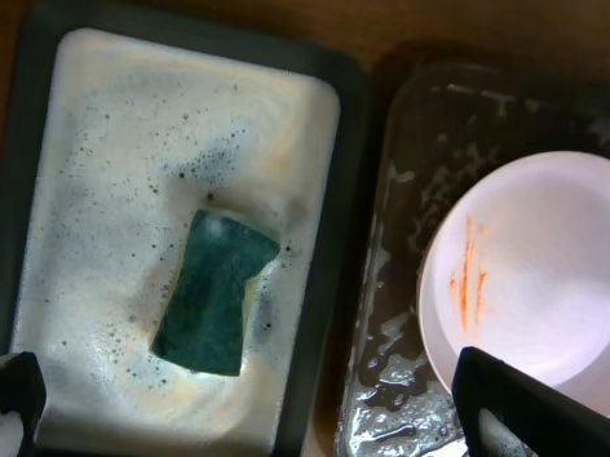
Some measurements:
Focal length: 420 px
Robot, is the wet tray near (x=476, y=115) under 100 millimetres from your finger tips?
no
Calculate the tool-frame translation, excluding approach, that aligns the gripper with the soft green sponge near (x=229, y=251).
left by 12 millimetres, down by 43 millimetres
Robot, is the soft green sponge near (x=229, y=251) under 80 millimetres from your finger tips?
no
